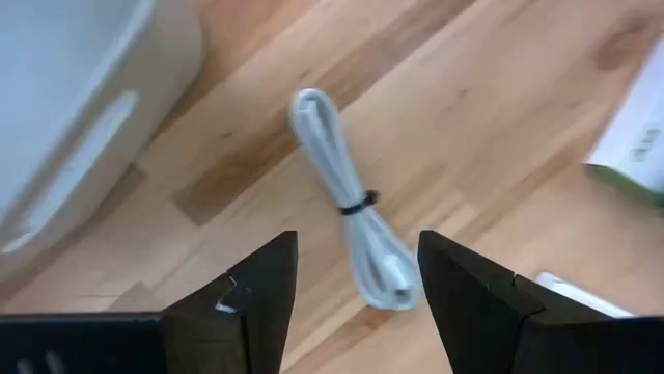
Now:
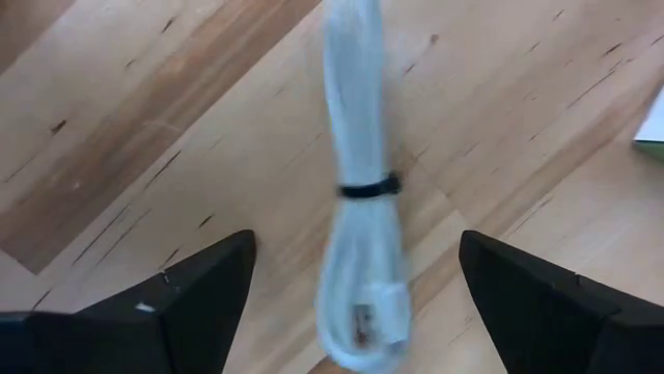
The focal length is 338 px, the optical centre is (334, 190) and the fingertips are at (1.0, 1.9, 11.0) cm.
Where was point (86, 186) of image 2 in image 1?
[238, 173]
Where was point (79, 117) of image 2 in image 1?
[239, 131]
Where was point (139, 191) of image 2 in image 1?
[273, 177]
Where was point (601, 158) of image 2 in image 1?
[564, 175]
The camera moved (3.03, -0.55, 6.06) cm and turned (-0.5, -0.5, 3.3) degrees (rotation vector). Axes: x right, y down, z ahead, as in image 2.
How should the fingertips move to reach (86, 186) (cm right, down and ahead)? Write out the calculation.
Same point in image 1: (238, 173)
Lens distortion: small
Without the rotation = (238, 173) rotated by (0.5, 0.5, -3.3) degrees = (240, 176)
Disparity in x = 240 - 86 = 154 px
Pixels from centre = 240 - 334 = -94 px
Depth = (focal length × move right - pixels from centre × move ahead) / disparity = (338 × 3.03 - (-94) × 6.06) / 154 = (1024.14 - (-569.64)) / 154 = 1593.78 / 154 = 10.3 cm
Right of the camera = (x - centre x) × depth / focal length = (86 - 334) × 10.3 / 338 = -7.6 cm
Down from the camera = (y - centre y) × depth / focal length = (186 - 190) × 10.3 / 338 = -0.1 cm
Offset = (right, down, depth) - fingertips = (-7.6, -0.1, 10.3) - (1.0, 1.9, 11.0) = (-8.6, -2.0, -0.7) cm
Between the fingers? no
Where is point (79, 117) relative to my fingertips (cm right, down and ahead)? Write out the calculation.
Same point in image 1: (239, 131)
Lens distortion: small
Without the rotation = (239, 131) rotated by (0.5, 0.5, -3.3) degrees = (239, 134)
Disparity in x = 239 - 79 = 160 px
Pixels from centre = 239 - 334 = -95 px
Depth = (focal length × move right - pixels from centre × move ahead) / disparity = (338 × 3.03 - (-95) × 6.06) / 160 = (1024.14 - (-575.7)) / 160 = 1599.84 / 160 = 10.0 cm
Right of the camera ≈ -7.7 cm
Down from the camera ≈ -2.2 cm
Offset = (right, down, depth) - fingertips = (-7.7, -2.2, 10.0) - (1.0, 1.9, 11.0) = (-8.7, -4.1, -1.0) cm
Between the fingers? no
